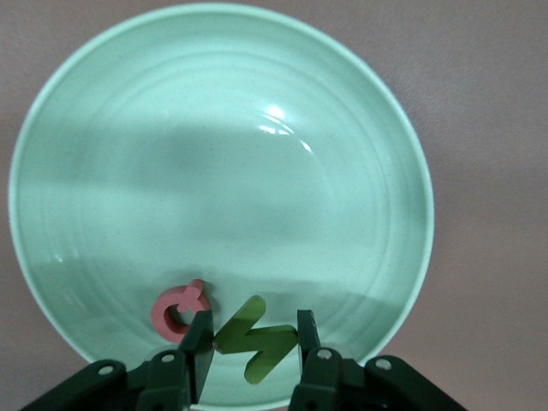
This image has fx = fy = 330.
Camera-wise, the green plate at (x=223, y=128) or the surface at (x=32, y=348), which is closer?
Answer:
the green plate at (x=223, y=128)
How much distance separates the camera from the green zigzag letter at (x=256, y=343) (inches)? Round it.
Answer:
6 in
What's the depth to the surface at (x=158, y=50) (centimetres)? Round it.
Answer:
15 cm
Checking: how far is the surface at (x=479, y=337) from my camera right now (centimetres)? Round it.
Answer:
19 cm
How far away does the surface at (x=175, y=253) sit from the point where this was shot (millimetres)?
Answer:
180 mm
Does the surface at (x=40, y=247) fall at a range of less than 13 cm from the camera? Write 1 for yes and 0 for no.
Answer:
0
